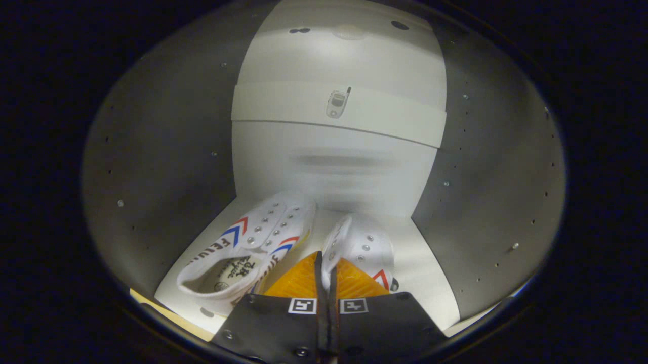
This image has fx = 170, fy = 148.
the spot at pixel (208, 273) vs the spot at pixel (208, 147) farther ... the spot at pixel (208, 147)
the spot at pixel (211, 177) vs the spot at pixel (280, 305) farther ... the spot at pixel (211, 177)
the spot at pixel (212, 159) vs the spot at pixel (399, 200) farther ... the spot at pixel (399, 200)
